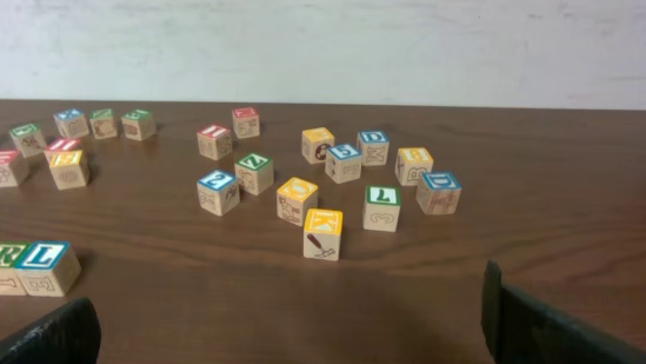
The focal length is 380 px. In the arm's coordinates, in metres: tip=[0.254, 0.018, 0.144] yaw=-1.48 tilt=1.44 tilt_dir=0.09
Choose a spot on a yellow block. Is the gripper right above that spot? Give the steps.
Yellow block: pixel (324, 222)
Spot straight below the gripper: below the picture
Error right in the picture ≈ 0.033 m
Error up in the picture ≈ 0.192 m
Picture right, in the arm's axes = (cos(yaw), sin(yaw)) = (cos(-1.48), sin(-1.48)) = (0.091, -0.996)
Picture up, in the arm's axes = (-sin(yaw), cos(yaw)) = (0.996, 0.091)
Move = error right × picture right + error up × picture up = 0.033 × (0.091, -0.996) + 0.192 × (0.996, 0.091) = (0.194, -0.015) m
Goal = tip + move = (0.254, 0.018) + (0.194, -0.015) = (0.448, 0.003) m
Distance to move = √(0.194² + (-0.015)²) = 0.195 m
Lined up (within 0.02 m)? 0.195 ≥ 0.02, so no
